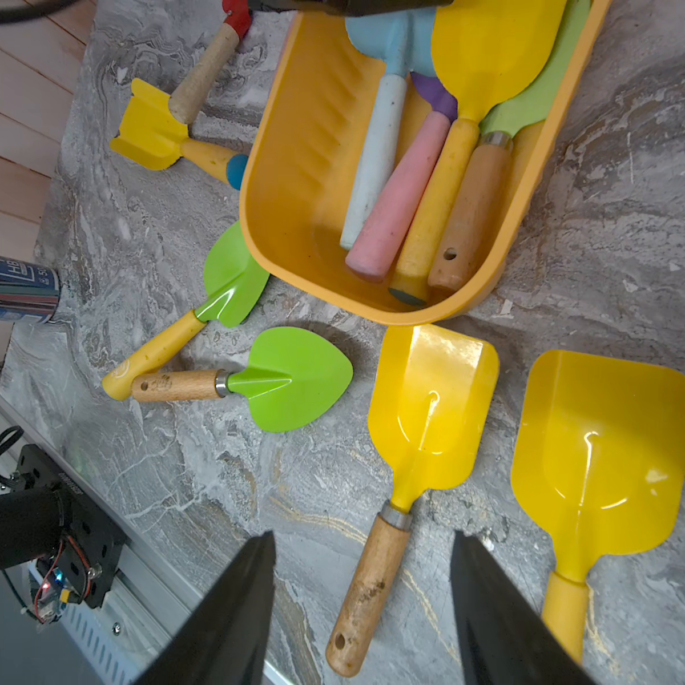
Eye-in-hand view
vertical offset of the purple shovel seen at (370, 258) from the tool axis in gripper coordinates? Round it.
up 3 cm
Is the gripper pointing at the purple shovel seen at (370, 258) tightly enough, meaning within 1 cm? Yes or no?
no
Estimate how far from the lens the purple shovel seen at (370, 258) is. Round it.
22 cm
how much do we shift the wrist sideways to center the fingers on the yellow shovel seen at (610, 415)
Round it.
right 12 cm
